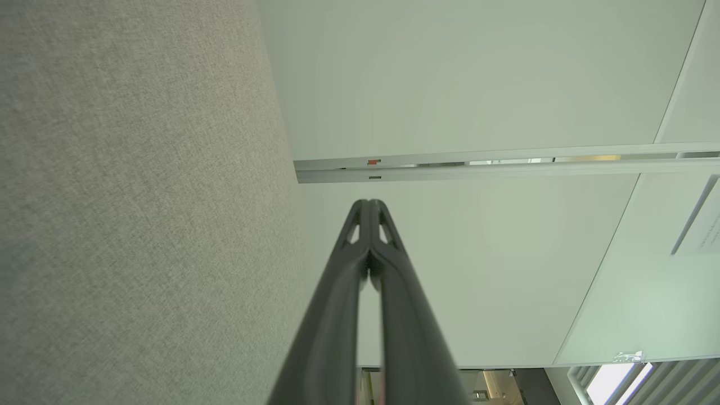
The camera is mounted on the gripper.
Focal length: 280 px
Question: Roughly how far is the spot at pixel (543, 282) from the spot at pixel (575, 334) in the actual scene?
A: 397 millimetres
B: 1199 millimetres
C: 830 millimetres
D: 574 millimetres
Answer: A

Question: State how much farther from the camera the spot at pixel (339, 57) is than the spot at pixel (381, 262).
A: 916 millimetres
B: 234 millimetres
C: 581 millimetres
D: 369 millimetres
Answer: C

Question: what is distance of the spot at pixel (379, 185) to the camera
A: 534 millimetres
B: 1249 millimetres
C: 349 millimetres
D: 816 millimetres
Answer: D

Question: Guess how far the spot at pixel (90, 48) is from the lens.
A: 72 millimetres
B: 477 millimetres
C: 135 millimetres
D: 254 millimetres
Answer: C

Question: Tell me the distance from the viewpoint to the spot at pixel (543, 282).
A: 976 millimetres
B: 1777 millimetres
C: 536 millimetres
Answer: A

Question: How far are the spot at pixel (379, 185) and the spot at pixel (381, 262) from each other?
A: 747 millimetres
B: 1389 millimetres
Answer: A

